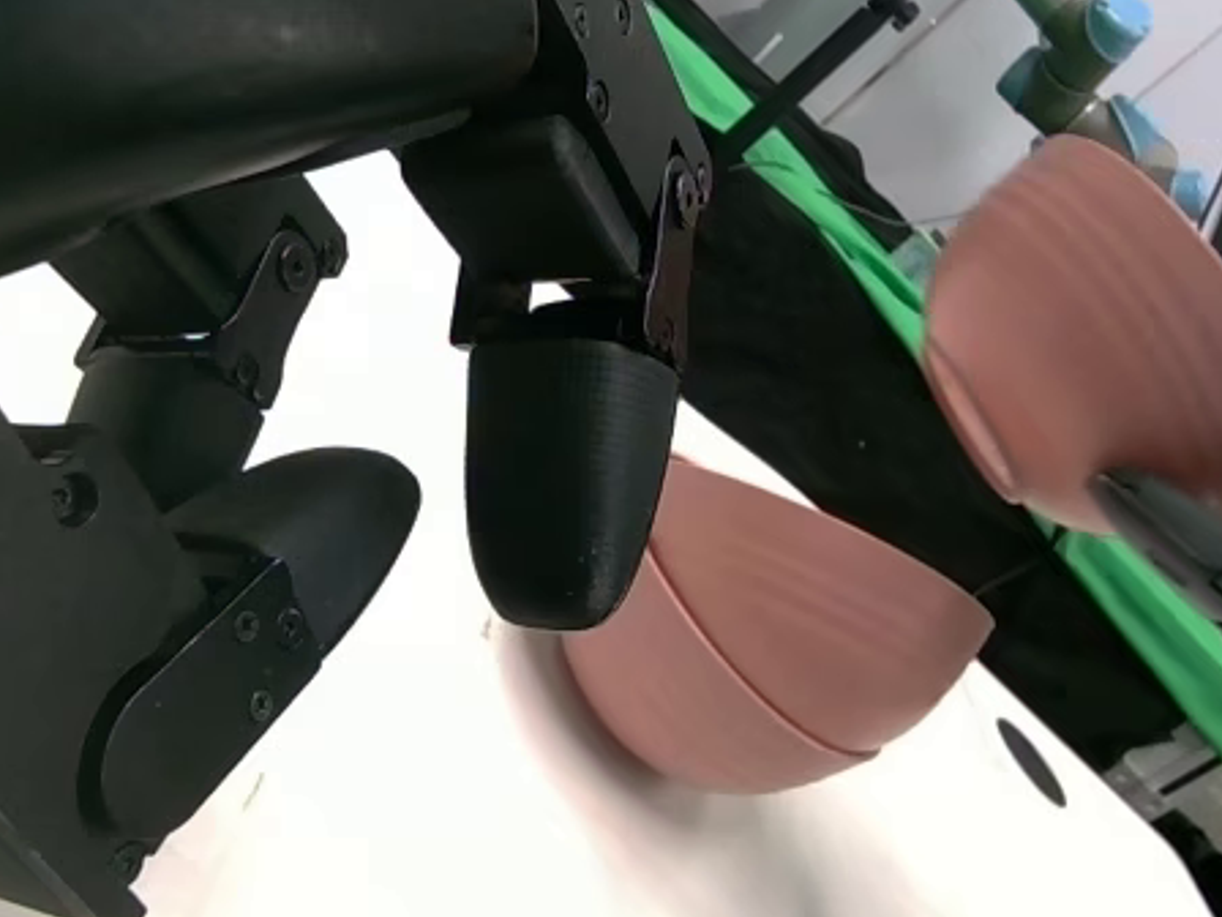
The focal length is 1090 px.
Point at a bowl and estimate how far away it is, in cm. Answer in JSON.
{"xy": [1097, 345], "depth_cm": 27.9}
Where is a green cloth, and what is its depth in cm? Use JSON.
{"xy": [1182, 645], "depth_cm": 102.3}
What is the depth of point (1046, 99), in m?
1.309
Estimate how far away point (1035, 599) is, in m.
1.023
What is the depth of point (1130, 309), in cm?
27.1
